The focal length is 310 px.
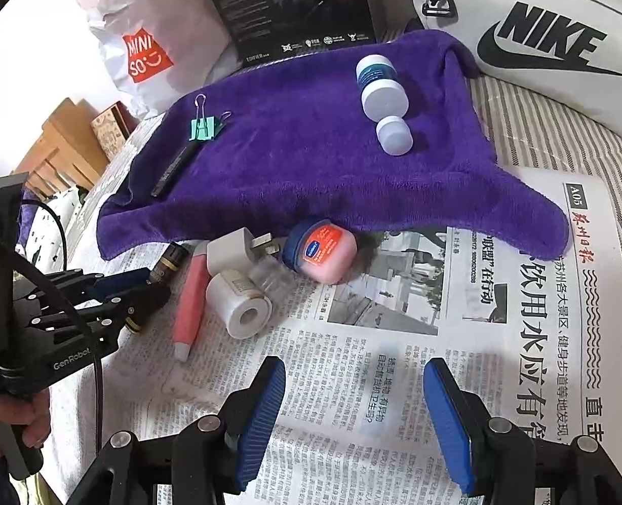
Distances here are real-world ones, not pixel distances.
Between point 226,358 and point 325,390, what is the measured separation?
0.218 feet

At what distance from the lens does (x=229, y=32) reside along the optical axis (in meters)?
0.374

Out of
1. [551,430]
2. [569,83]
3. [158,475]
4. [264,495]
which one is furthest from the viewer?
[569,83]

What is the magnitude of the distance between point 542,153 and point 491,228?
3.92 inches

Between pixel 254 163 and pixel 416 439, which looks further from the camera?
pixel 254 163

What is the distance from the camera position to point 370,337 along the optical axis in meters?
0.155

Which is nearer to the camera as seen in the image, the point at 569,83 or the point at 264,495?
the point at 264,495

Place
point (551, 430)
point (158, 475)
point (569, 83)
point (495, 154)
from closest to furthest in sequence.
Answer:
point (158, 475), point (551, 430), point (495, 154), point (569, 83)

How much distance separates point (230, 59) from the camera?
417mm

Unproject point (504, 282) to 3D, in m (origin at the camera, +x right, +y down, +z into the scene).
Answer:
(0.103, 0.014, 0.142)

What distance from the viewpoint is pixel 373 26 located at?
32.3cm

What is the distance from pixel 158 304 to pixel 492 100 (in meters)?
0.326

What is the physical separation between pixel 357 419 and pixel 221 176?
0.229m

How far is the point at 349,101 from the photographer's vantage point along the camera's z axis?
0.269m

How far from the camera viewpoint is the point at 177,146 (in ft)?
1.113

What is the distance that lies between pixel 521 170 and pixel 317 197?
0.458 feet

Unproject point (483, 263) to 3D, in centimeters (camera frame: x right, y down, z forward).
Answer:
(9.4, 0.4, 15.3)

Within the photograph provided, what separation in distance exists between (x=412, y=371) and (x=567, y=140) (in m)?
0.221

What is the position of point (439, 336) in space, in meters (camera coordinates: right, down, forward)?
(0.064, 0.041, 0.142)

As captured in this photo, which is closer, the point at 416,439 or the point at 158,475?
the point at 158,475

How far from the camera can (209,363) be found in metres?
0.179

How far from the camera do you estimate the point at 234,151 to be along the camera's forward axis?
0.285 meters

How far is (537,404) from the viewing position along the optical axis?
10.4 cm
